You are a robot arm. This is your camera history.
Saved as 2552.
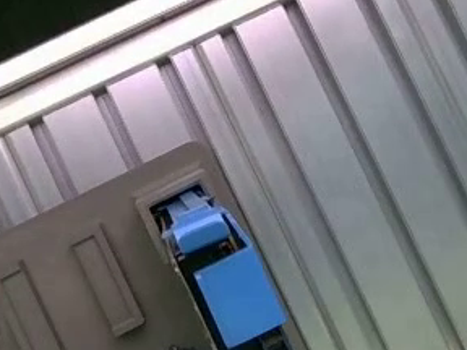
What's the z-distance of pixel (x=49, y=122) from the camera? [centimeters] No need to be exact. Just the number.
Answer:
35
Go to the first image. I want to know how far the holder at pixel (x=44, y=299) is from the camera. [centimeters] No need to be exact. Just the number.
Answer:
35
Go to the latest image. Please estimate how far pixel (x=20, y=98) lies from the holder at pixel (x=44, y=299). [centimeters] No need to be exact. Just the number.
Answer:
11
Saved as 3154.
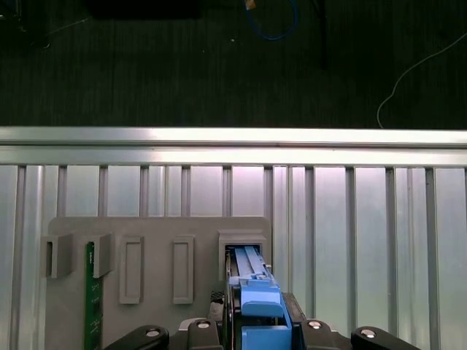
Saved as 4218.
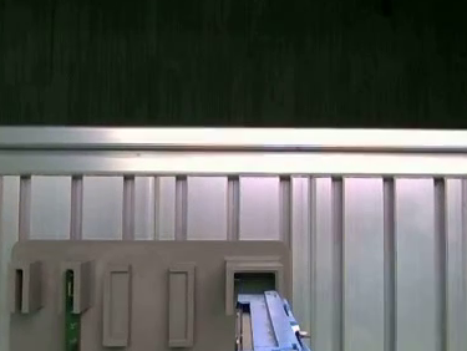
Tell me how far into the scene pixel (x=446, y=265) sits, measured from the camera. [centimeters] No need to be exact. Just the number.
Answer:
37
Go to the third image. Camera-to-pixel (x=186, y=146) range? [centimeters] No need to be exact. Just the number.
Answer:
38
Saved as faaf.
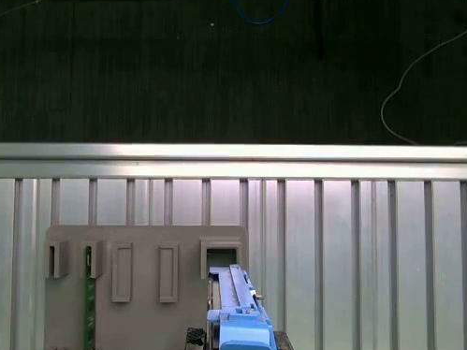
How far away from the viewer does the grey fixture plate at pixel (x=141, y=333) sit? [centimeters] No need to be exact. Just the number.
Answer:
36
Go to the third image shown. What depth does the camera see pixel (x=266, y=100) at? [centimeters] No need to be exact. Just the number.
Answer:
122
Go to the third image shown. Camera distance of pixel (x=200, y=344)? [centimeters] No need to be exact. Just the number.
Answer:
36
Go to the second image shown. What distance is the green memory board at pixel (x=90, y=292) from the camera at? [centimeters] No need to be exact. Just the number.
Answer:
24
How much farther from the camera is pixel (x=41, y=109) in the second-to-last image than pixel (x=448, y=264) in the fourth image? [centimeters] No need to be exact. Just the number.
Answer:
81
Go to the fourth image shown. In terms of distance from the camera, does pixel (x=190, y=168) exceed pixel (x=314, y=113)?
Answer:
no
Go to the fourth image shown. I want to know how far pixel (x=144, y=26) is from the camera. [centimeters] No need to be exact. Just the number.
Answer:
124
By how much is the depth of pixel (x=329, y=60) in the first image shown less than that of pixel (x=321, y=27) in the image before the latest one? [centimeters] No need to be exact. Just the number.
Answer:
86
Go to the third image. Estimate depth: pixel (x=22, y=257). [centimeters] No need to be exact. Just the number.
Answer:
36
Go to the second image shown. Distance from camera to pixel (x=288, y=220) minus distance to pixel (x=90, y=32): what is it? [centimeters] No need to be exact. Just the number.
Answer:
-84
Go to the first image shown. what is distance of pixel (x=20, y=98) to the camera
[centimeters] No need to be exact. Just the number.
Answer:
35
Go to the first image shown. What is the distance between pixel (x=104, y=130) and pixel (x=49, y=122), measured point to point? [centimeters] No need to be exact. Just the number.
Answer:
3
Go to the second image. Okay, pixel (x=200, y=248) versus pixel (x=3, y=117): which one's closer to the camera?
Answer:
pixel (x=200, y=248)
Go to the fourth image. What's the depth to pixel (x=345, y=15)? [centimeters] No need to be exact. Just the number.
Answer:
129
